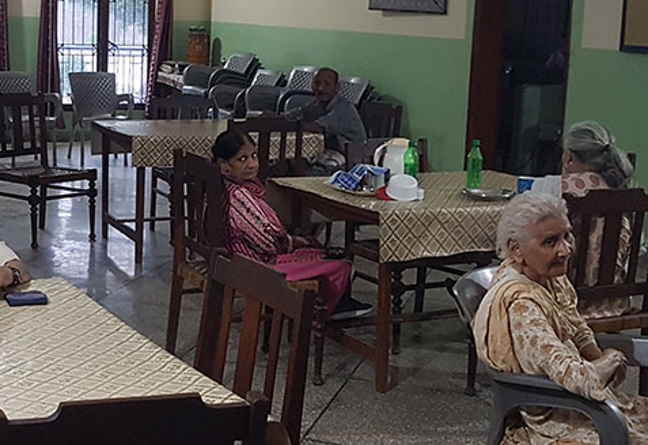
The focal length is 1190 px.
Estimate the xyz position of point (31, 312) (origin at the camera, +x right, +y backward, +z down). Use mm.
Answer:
(-686, -2755, 211)

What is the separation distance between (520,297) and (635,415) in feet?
1.45

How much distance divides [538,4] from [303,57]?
276 centimetres

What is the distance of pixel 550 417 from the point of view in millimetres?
2895

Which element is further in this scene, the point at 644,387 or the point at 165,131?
the point at 165,131

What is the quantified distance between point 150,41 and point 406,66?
412 cm

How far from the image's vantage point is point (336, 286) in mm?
4526

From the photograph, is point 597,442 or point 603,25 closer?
point 597,442

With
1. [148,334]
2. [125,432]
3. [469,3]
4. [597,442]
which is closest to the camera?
[125,432]

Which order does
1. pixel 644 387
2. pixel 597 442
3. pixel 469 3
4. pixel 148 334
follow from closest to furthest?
pixel 597 442 < pixel 644 387 < pixel 148 334 < pixel 469 3

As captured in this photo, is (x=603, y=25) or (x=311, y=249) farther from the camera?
(x=603, y=25)

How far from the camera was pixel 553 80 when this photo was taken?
30.1 ft

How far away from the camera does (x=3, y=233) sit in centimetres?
706

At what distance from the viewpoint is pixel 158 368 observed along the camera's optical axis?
94.4 inches

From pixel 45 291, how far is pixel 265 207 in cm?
169

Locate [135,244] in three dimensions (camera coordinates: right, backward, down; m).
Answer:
(-1.06, -6.65, 0.12)

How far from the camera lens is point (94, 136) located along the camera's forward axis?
38.0ft

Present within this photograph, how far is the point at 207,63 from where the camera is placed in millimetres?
12834

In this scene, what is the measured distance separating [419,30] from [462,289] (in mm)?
6554

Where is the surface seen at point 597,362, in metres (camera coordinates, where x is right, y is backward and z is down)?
(0.61, -2.76, 0.32)

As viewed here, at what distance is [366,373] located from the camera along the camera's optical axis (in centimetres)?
474

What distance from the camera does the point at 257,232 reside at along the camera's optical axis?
14.8 feet

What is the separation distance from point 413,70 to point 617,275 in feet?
18.1
